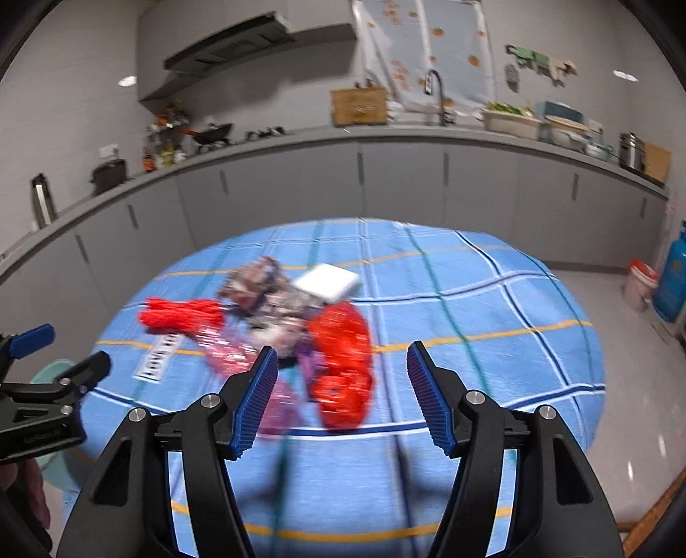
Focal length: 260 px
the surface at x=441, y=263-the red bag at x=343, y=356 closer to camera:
The red bag at x=343, y=356
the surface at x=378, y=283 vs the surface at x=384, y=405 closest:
The surface at x=384, y=405
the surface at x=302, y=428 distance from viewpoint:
0.173 m
